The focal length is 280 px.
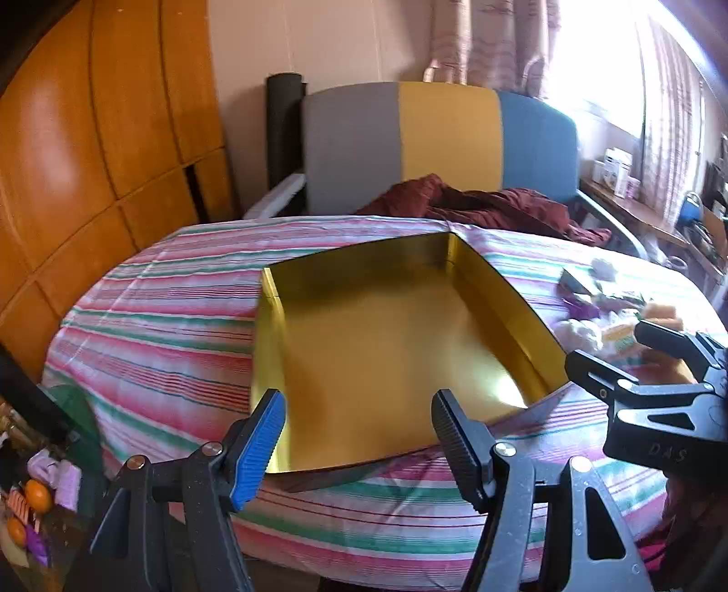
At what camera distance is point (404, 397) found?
0.258 meters

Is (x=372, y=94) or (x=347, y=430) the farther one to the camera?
(x=372, y=94)

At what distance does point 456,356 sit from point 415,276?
149mm

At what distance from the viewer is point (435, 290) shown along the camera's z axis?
0.368 metres

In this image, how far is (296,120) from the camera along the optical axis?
3.084ft

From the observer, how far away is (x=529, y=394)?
0.239 metres

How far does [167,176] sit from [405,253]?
1.019 m

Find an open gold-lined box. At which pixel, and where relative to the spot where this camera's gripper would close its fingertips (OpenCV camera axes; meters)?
(364,337), offset (0.008, -0.013, 0.187)

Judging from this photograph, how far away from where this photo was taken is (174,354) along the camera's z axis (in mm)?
323

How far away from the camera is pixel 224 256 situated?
19.98 inches

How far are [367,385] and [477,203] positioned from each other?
1.845 ft

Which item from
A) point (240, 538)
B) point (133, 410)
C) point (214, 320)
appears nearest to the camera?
point (240, 538)

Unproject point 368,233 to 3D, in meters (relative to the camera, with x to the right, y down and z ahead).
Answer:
(0.020, -0.158, 0.505)

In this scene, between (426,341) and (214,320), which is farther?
(214,320)

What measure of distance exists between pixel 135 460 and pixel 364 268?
364 mm

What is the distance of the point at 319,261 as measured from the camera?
1.225 feet

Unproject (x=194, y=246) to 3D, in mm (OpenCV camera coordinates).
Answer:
(-386, -170, 569)

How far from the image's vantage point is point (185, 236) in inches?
24.71
